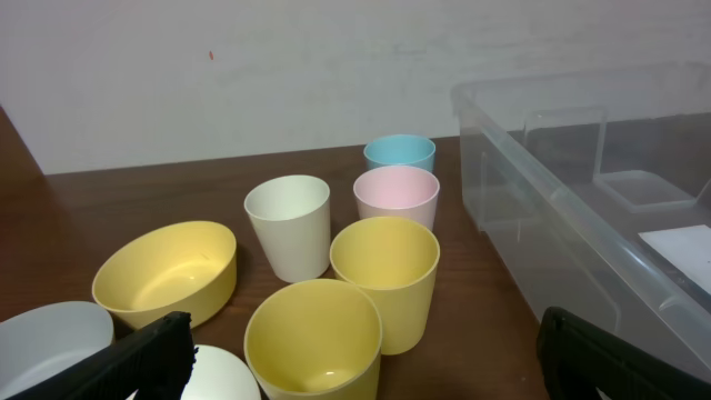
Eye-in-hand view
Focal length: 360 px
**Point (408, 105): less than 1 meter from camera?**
Yes

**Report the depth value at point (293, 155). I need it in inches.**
Roughly 24 inches.

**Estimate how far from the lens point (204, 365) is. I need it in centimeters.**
I'd say 24 centimeters.

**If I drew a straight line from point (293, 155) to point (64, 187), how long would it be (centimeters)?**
My estimate is 38 centimeters.

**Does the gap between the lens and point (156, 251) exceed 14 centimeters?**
Yes

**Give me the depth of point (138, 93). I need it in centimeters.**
Roughly 56 centimeters from the viewpoint.

